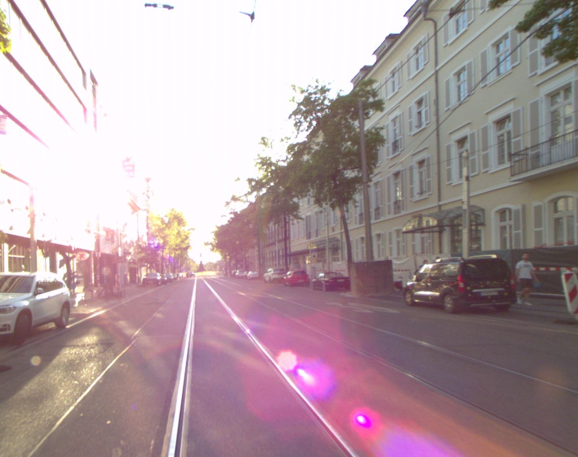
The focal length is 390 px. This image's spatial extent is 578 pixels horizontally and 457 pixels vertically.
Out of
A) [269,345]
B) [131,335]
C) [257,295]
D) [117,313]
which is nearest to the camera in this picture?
[269,345]

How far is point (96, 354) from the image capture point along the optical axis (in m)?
7.37

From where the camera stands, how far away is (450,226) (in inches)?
964

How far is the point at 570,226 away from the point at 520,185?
8.99ft

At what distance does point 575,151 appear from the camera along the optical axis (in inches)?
688

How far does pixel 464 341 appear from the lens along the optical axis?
9.28 meters

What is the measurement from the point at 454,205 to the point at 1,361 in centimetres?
2263

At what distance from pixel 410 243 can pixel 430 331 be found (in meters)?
18.1

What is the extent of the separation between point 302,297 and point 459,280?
9.19m

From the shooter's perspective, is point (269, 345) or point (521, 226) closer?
point (269, 345)

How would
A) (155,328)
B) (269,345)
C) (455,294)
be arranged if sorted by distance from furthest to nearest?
(455,294)
(155,328)
(269,345)

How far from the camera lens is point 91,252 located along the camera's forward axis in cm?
3132

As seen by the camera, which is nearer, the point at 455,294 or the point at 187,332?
the point at 187,332

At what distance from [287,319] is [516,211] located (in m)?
12.2

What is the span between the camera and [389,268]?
22560 millimetres

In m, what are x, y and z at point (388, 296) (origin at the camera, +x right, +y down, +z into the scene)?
(4.80, 3.67, 22.04)

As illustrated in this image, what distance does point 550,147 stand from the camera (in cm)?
1870

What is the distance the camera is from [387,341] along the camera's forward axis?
9.18m

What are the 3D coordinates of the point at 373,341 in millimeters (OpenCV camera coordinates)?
(1721, 2509, 9071)

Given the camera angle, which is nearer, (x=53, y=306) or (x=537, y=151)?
(x=53, y=306)

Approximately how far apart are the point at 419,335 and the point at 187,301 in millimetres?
13024

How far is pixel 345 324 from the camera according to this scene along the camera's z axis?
11.6 meters

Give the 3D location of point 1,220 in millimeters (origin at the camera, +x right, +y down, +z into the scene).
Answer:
(-13147, -483, 15508)
